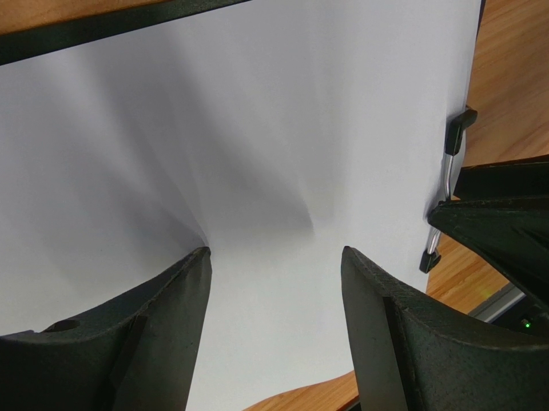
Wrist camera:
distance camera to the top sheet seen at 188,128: 123 millimeters
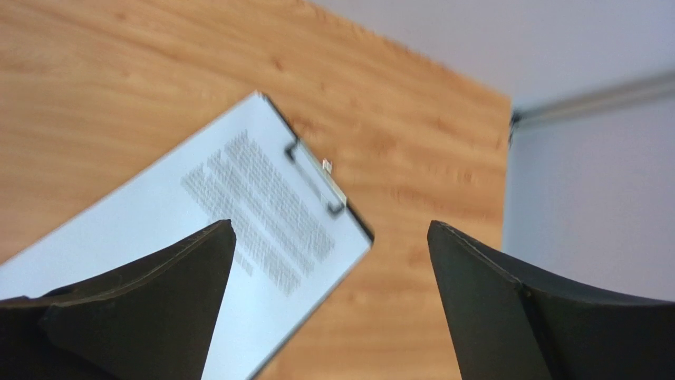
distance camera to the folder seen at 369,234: 419 millimeters
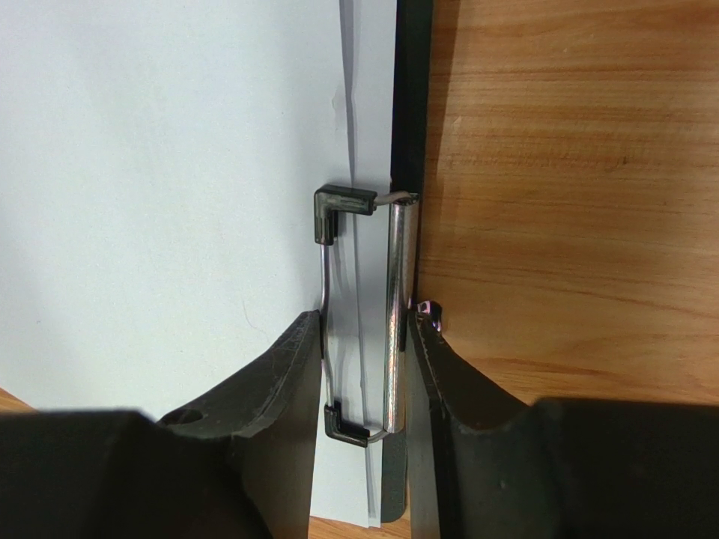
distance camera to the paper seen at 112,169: 182 millimeters
